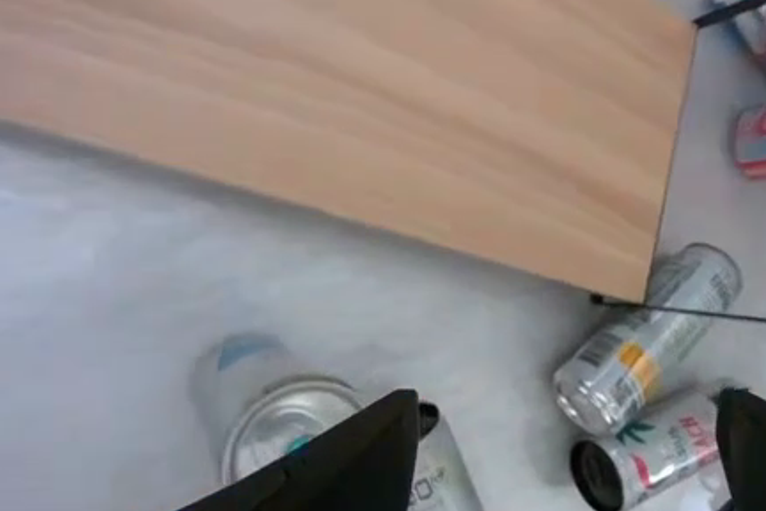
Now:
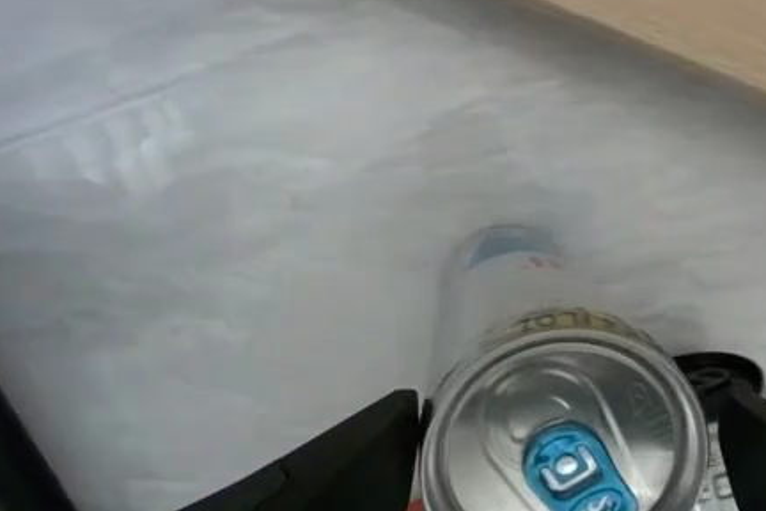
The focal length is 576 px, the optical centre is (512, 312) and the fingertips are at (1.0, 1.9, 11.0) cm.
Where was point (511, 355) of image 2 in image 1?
[261, 409]
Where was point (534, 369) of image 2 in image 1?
[277, 412]
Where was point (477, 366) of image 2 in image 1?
[247, 417]
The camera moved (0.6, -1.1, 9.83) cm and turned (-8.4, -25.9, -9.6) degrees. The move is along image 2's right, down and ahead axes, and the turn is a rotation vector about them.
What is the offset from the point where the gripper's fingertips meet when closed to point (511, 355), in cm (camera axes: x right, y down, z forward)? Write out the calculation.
In image 1: (261, 409)
Lens distortion: small
Without the rotation = (261, 409) rotated by (8.4, 25.9, 9.6) degrees = (532, 300)
Parallax in y = 300 - 355 = -55 px
Pixels from centre = 300 - 312 = -12 px
Depth = (focal length · move down - pixels from centre · move ahead) / parallax = (576 · (-1.1) - (-12) · 9.83) / (-55) = (-633.6 - (-117.96)) / (-55) = -515.64 / (-55) = 9.4 cm
Right of the camera = (x - centre x) · depth / focal length = (511 - 512) · 9.4 / 576 = 0.0 cm
Down from the camera = (y - centre y) · depth / focal length = (355 - 312) · 9.4 / 576 = 0.7 cm
From the fingertips = (right, down, depth) - fingertips = (0.0, 0.7, 9.4) - (1.0, 1.9, 11.0) = (-1.0, -1.2, -1.6) cm
Is that point where the fingertips would close? maybe
